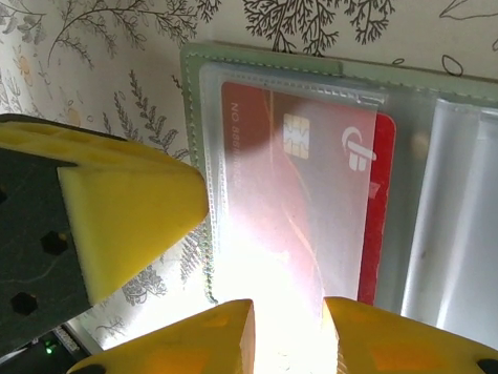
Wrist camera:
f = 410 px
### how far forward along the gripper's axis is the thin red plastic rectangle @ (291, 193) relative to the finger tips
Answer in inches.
1.2

